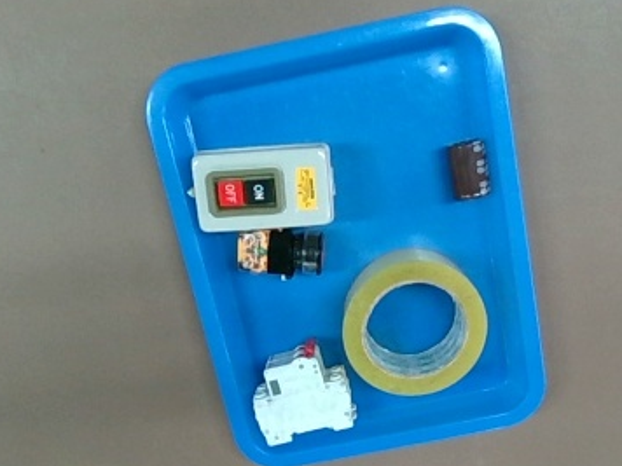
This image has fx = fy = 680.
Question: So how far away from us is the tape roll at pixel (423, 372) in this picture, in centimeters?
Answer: 54.0 centimeters

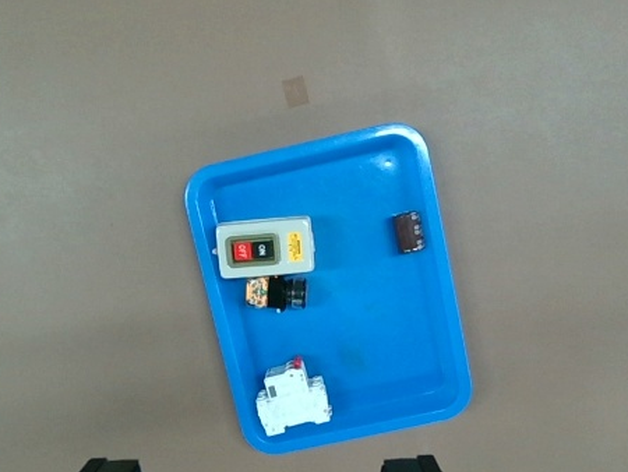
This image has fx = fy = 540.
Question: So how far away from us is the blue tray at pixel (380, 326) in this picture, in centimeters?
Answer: 61.9 centimeters

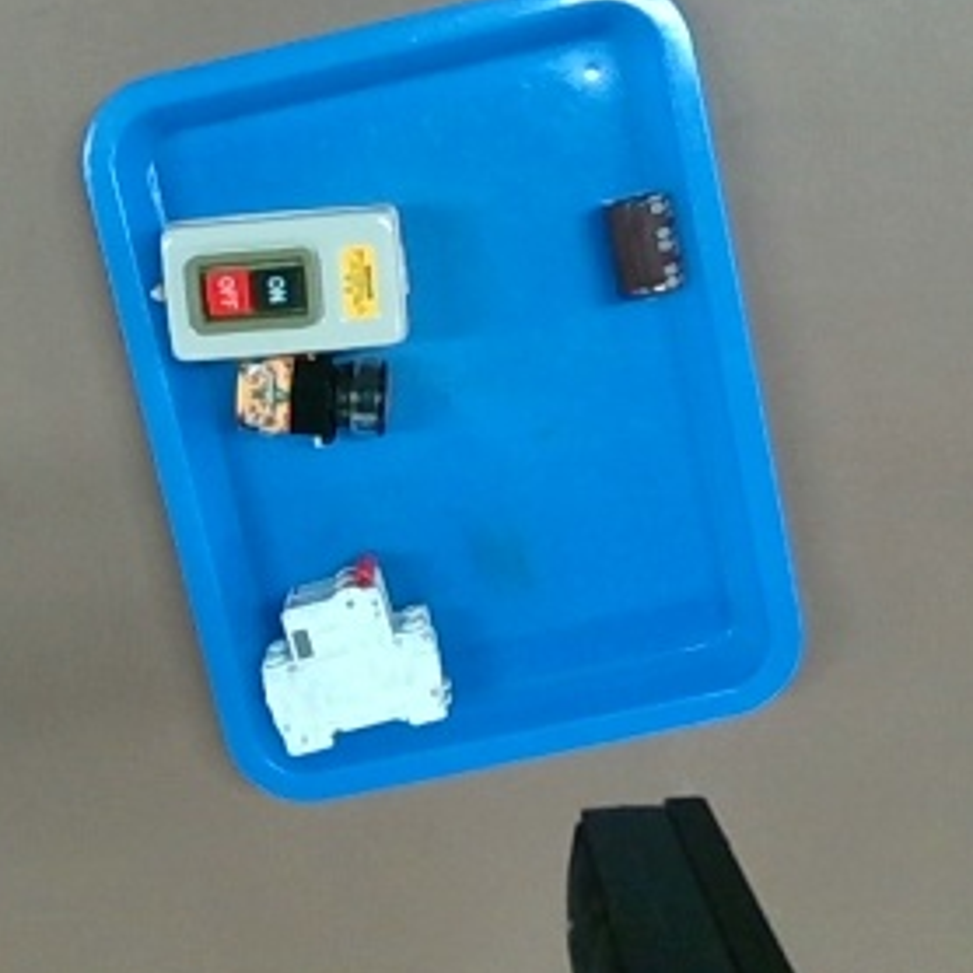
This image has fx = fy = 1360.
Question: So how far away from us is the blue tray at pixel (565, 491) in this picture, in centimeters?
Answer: 62.1 centimeters

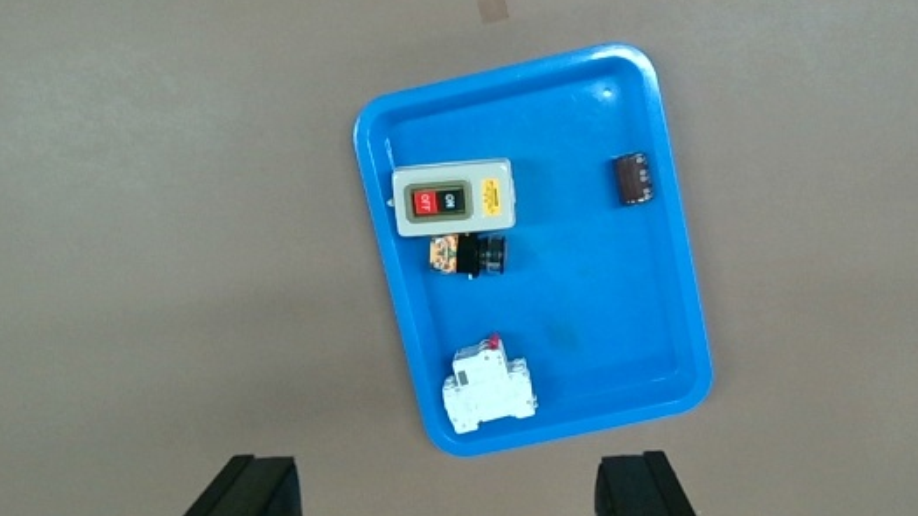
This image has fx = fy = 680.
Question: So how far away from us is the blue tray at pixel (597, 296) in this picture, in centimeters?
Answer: 62.0 centimeters

